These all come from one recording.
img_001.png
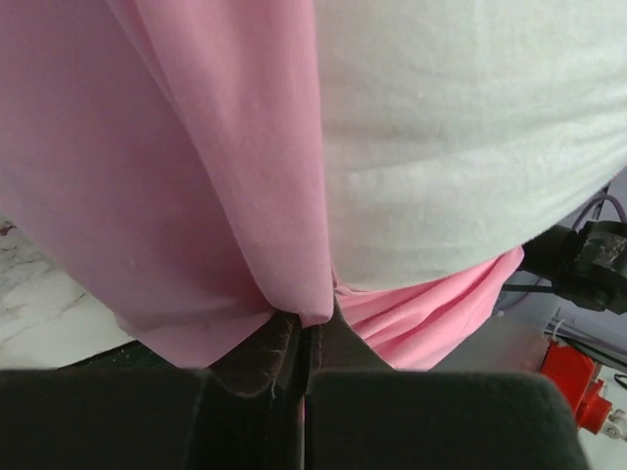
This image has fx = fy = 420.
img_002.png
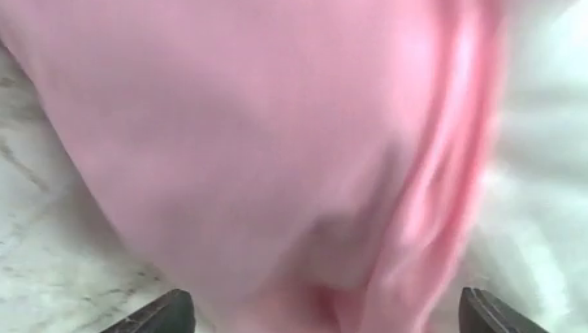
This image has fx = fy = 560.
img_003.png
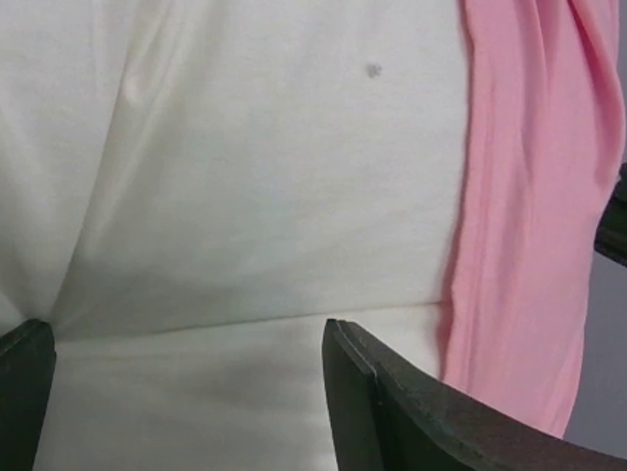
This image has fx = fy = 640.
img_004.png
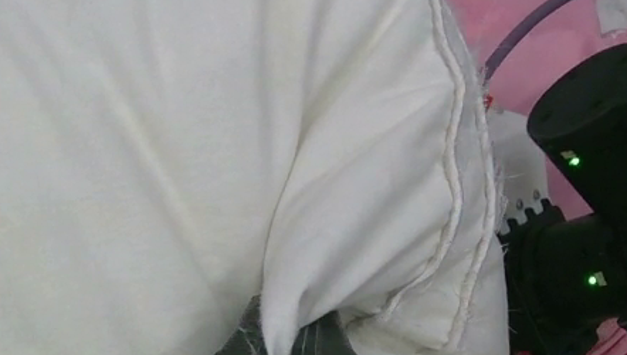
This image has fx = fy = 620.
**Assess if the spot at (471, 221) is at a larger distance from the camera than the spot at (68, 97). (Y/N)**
N

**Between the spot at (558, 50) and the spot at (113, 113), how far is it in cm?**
It comes to 43.8 cm.

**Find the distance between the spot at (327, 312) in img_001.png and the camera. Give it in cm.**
Looks like 11.6 cm.

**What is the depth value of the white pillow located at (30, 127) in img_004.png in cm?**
Depth: 19.2 cm.

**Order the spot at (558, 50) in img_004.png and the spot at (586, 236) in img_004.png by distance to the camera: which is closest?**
The spot at (586, 236) in img_004.png is nearer.

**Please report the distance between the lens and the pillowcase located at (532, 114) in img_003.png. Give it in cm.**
20.8 cm or so.

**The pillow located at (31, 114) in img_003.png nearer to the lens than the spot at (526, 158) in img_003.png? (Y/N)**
Y

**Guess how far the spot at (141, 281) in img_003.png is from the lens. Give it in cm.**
13.9 cm.

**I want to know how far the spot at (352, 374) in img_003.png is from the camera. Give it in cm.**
About 12.0 cm.

